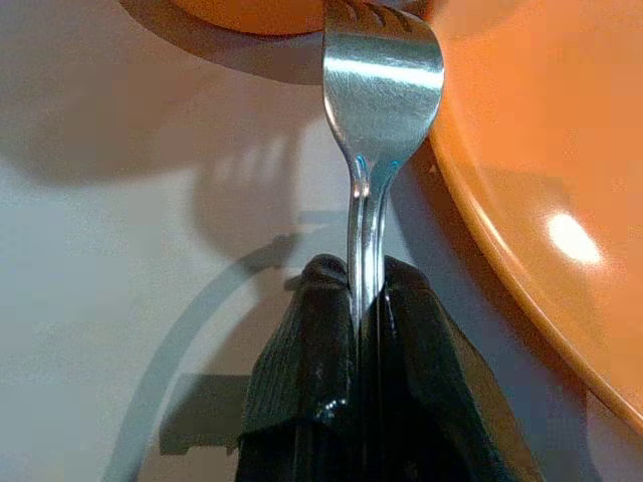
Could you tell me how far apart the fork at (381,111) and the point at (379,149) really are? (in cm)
Estimated: 1 centimeter.
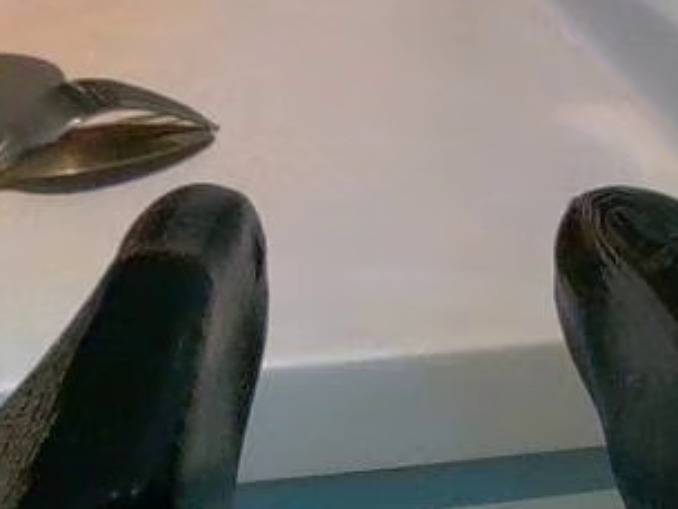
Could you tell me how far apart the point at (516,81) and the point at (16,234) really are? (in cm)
Estimated: 17 centimeters.
